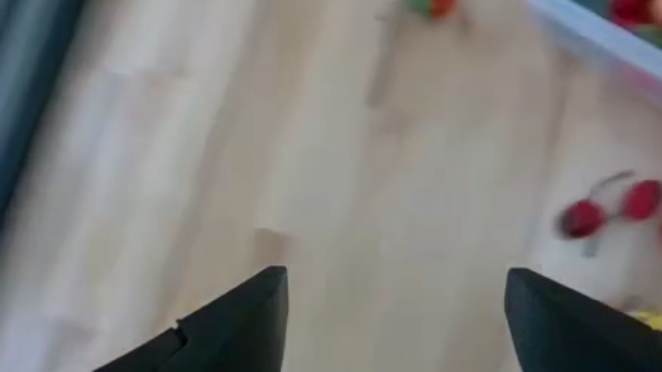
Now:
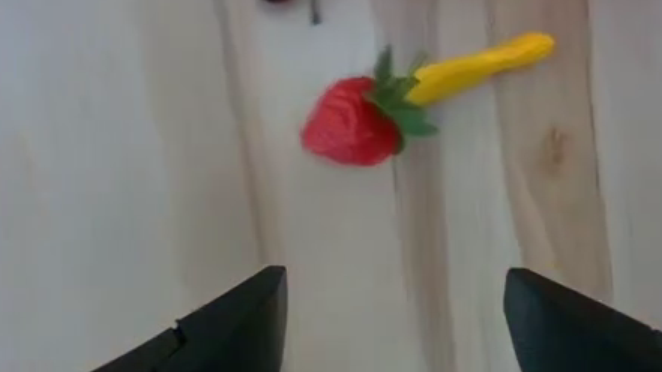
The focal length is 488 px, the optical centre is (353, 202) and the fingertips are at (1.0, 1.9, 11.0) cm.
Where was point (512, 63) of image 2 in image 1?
out of view
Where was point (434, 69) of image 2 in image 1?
[656, 318]
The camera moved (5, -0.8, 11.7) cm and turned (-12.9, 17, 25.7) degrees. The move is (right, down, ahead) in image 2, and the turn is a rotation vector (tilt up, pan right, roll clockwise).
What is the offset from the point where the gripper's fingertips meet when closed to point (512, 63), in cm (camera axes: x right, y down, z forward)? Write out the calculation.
Match in image 1: out of view, so can't triangulate
Estimated depth ≈ 18.4 cm
Right of the camera = (x - centre x) · depth / focal length = (512 - 353) · 18.4 / 488 = 6.0 cm
Down from the camera = (y - centre y) · depth / focal length = (63 - 202) · 18.4 / 488 = -5.2 cm
From the fingertips = (right, down, depth) - fingertips = (6.0, -5.2, 18.4) - (1.0, 1.9, 11.0) = (5.0, -7.1, 7.4) cm
If I closed now, would that point be between the fingertips? no
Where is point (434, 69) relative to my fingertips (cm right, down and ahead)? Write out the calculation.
Match in image 1: (656, 318)
Lens distortion: too large to triangulate
Estimated depth ≈ 18.1 cm
Right of the camera = (x - centre x) · depth / focal length = (434 - 353) · 18.1 / 488 = 3.0 cm
Down from the camera = (y - centre y) · depth / focal length = (69 - 202) · 18.1 / 488 = -4.9 cm
From the fingertips = (right, down, depth) - fingertips = (3.0, -4.9, 18.1) - (1.0, 1.9, 11.0) = (2.0, -6.8, 7.1) cm
If I closed now, would that point be between the fingertips? no
